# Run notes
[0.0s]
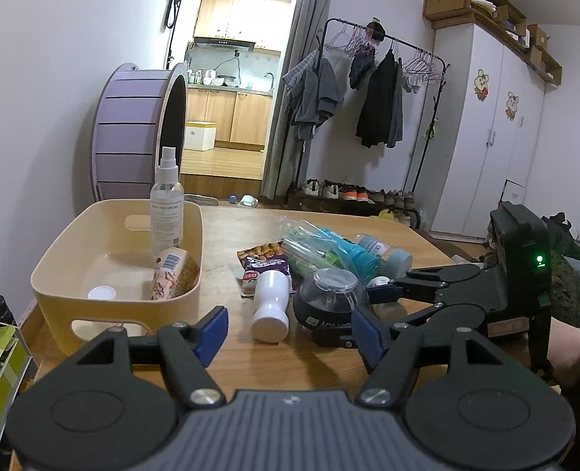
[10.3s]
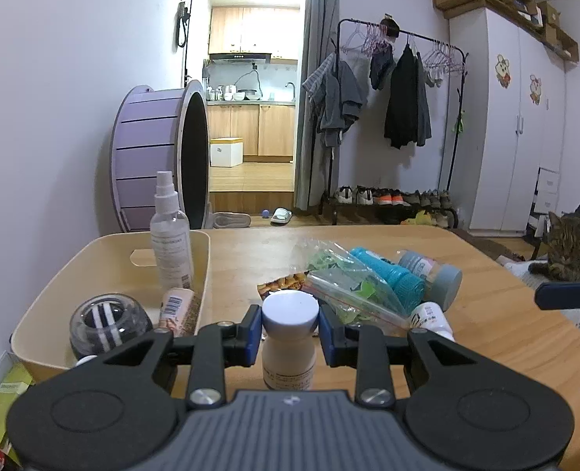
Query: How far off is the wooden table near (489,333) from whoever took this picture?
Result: Roughly 247mm.
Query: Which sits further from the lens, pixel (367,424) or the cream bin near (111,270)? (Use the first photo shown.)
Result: Farther: the cream bin near (111,270)
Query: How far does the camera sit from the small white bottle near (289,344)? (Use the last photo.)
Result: Around 145mm.
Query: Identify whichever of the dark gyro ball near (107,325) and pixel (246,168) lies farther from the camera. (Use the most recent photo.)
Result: The farther one is pixel (246,168).
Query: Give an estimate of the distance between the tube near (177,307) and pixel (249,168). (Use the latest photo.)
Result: Close to 2962mm.
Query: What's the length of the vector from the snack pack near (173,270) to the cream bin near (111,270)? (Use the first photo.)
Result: Around 104mm.
